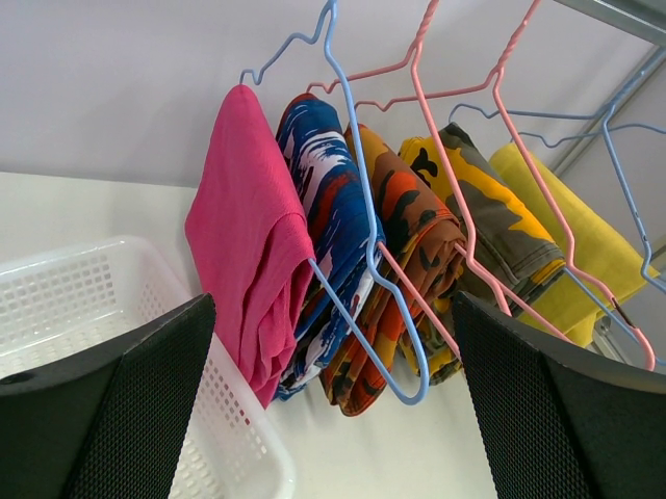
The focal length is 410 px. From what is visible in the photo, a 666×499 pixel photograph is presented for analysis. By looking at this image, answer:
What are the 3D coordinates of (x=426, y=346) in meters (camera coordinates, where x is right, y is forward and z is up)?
(0.114, 0.515, -0.119)

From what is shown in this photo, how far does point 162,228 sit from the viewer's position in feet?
2.069

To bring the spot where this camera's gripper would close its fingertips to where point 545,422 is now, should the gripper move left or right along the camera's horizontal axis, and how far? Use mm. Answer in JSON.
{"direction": "right", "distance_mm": 45}

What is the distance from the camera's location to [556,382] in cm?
7.9

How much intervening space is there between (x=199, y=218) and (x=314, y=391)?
27.0 cm

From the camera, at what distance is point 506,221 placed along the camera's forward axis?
0.451m

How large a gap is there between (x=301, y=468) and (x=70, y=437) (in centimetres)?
46.3

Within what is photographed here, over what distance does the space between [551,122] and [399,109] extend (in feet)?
1.206

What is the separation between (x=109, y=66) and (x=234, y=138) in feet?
0.916

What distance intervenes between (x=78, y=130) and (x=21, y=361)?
1.123 ft

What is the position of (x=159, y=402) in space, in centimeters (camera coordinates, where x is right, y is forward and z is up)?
(-4.6, 10.4, -3.9)

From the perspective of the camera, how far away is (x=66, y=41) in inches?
19.89

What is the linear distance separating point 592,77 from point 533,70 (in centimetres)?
15.1

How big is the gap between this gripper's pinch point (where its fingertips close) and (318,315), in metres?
0.274

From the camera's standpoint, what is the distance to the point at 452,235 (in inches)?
13.57

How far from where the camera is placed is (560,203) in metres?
0.519

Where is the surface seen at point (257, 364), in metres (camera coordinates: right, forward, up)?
(-0.076, 0.390, -0.107)

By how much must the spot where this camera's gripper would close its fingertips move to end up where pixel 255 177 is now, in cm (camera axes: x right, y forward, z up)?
(-6.9, 20.7, 8.4)

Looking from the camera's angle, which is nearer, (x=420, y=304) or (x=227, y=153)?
(x=420, y=304)

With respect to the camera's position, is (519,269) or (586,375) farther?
(519,269)

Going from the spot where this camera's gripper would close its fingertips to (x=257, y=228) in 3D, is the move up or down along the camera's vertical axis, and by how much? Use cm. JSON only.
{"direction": "up", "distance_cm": 3.8}

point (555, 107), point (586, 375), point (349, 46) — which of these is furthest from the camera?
point (555, 107)

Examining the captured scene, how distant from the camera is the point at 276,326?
0.329m

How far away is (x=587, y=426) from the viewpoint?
69 millimetres

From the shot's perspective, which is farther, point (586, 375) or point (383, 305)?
point (383, 305)

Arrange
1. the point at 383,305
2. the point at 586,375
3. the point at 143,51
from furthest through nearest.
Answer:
the point at 143,51, the point at 383,305, the point at 586,375

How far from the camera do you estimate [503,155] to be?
59.6 cm
